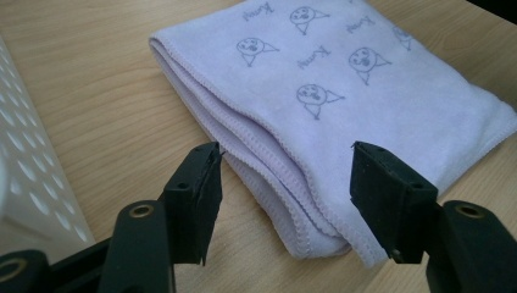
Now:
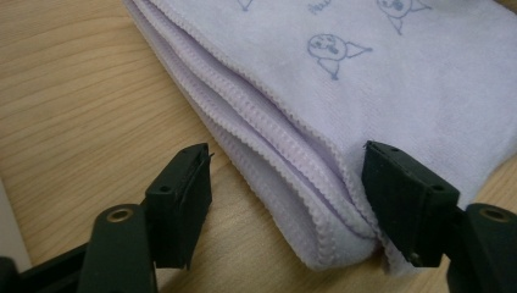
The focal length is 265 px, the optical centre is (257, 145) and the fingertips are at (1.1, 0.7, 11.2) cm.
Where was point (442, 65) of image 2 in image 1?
[397, 108]
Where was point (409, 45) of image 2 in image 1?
[373, 93]
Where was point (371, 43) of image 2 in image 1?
[344, 92]
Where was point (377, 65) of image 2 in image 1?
[348, 108]
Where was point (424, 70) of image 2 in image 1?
[385, 111]
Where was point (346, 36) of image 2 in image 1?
[326, 85]
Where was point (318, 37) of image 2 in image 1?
[305, 87]
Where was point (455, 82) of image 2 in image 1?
[406, 121]
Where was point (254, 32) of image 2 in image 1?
[256, 84]
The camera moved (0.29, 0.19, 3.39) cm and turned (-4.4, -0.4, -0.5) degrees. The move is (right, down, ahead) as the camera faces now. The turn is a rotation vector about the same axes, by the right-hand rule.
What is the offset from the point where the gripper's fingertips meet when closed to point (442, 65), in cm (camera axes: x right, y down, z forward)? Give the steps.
Same point in image 1: (397, 108)
Lens distortion: small
With the camera's turn undone = (397, 108) rotated by (4.4, 0.4, 0.5) degrees = (402, 88)
Parallax in x = 402 - 442 = -40 px
Pixels from centre = 402 - 257 = 145 px
Depth = (focal length * move right - pixels from centre * move ahead) / parallax = (265 * 0.29 - 145 * 3.39) / (-40) = (76.85 - 491.55) / (-40) = -414.7 / (-40) = 10.4 cm
Right of the camera = (x - centre x) * depth / focal length = (442 - 257) * 10.4 / 265 = 7.3 cm
Down from the camera = (y - centre y) * depth / focal length = (65 - 145) * 10.4 / 265 = -3.1 cm
Offset = (right, down, depth) - fingertips = (7.3, -3.1, 10.4) - (1.1, 0.7, 11.2) = (6.2, -3.8, -0.8) cm
If I closed now, would that point be between the fingertips? no
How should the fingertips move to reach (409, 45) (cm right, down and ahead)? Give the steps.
Same point in image 1: (373, 93)
Lens distortion: small
With the camera's turn undone = (373, 93) rotated by (4.4, 0.4, 0.5) degrees = (378, 72)
Parallax in x = 378 - 409 = -31 px
Pixels from centre = 378 - 257 = 121 px
Depth = (focal length * move right - pixels from centre * move ahead) / parallax = (265 * 0.29 - 121 * 3.39) / (-31) = (76.85 - 410.19) / (-31) = -333.34 / (-31) = 10.8 cm
Right of the camera = (x - centre x) * depth / focal length = (409 - 257) * 10.8 / 265 = 6.2 cm
Down from the camera = (y - centre y) * depth / focal length = (45 - 145) * 10.8 / 265 = -4.1 cm
Offset = (right, down, depth) - fingertips = (6.2, -4.1, 10.8) - (1.1, 0.7, 11.2) = (5.1, -4.8, -0.4) cm
If I closed now, would that point be between the fingertips? no
